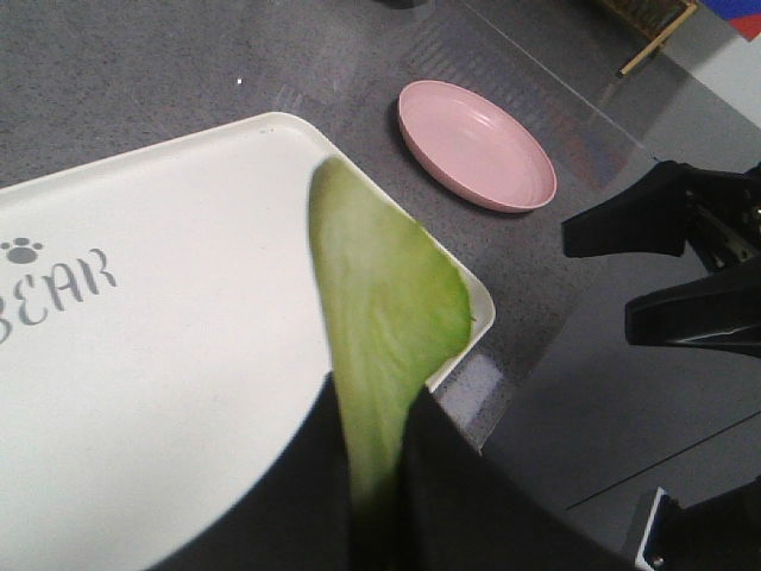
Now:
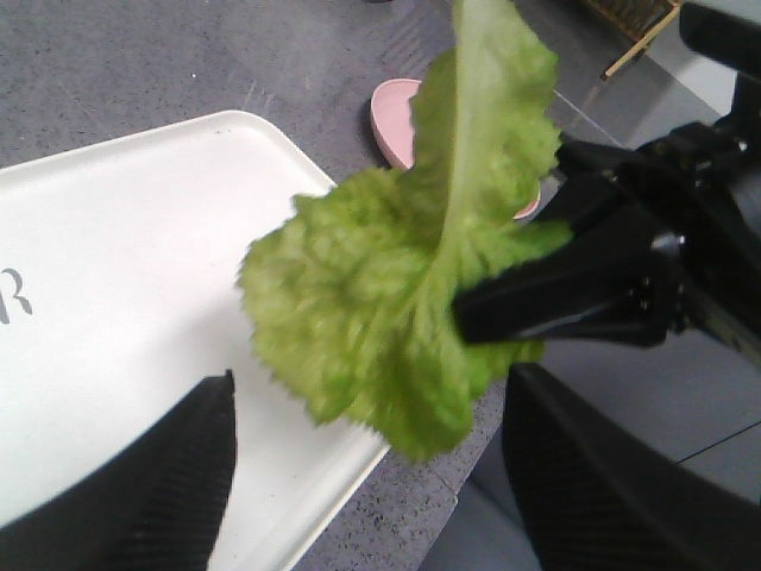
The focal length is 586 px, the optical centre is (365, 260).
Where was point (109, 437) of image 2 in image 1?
[187, 387]
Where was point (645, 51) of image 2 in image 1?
[660, 49]
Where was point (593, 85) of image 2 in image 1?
[610, 82]
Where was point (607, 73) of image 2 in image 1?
[622, 70]
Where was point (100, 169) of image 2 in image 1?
[165, 165]
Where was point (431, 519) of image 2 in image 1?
hidden
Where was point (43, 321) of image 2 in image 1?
[126, 294]
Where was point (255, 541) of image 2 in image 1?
hidden
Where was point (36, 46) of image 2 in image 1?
[103, 57]
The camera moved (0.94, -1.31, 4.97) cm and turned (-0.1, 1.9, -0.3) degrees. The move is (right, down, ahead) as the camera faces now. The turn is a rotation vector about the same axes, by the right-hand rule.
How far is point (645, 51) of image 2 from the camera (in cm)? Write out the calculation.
Same point in image 1: (660, 49)
Lens distortion: small
Corrected for the turn = (660, 49) rotated by (0.1, -1.9, 0.3) degrees = (637, 53)
Parallax in x = 637 - 645 = -8 px, too small to triangulate
Depth ≈ 123.3 cm
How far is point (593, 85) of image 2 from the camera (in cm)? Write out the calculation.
Same point in image 1: (610, 82)
Lens distortion: small
Corrected for the turn = (610, 82) rotated by (0.1, -1.9, 0.3) degrees = (589, 84)
Parallax in x = 589 - 593 = -4 px, too small to triangulate
Depth ≈ 98.4 cm
